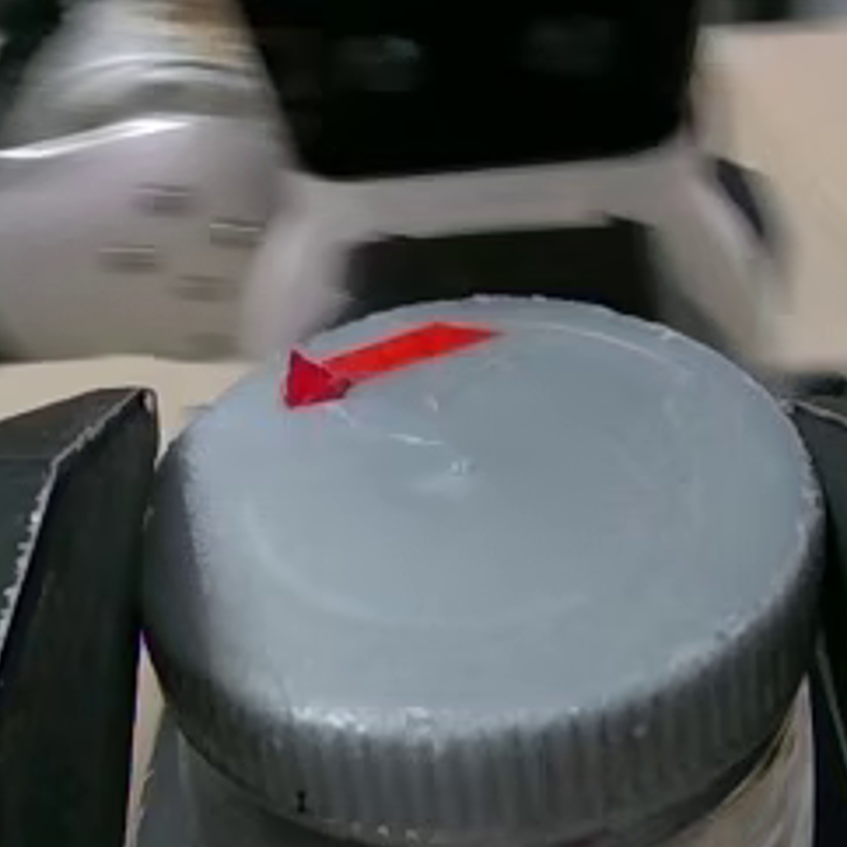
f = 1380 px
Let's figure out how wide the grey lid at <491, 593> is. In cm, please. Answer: 4.3 cm.
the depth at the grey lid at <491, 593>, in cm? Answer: 8.6 cm.
